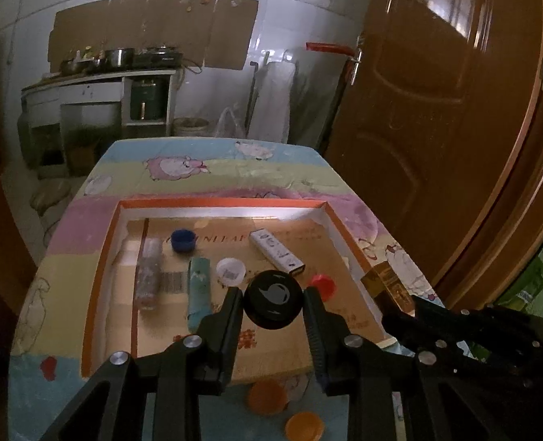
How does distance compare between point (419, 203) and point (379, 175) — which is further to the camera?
point (379, 175)

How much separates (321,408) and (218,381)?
15.9cm

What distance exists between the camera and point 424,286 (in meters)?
0.312

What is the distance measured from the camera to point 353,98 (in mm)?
946

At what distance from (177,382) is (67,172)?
6.694ft

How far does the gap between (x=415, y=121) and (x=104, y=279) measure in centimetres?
82.1

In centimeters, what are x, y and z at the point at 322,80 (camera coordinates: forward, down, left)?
(133.7, -87.1, -30.9)

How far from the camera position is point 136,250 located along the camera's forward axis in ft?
0.854

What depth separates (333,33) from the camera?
1.707 meters

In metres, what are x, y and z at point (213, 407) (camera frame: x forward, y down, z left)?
(0.151, 0.147, 0.047)

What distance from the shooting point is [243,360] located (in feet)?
0.626

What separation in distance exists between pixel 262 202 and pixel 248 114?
1729 millimetres

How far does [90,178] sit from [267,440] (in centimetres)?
47.2

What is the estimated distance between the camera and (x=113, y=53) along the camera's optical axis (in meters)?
1.088

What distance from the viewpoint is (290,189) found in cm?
44.9

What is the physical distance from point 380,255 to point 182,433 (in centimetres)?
36.2

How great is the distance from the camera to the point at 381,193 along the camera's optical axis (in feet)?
2.609

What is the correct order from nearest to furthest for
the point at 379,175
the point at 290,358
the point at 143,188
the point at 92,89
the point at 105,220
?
1. the point at 290,358
2. the point at 105,220
3. the point at 143,188
4. the point at 379,175
5. the point at 92,89

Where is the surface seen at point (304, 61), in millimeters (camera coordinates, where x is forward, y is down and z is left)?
(1755, -1331, -270)

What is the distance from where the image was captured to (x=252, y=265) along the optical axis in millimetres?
279

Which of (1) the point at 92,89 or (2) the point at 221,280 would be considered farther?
(1) the point at 92,89

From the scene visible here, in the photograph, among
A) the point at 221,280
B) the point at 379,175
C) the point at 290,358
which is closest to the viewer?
the point at 290,358

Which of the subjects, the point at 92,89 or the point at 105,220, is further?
the point at 92,89
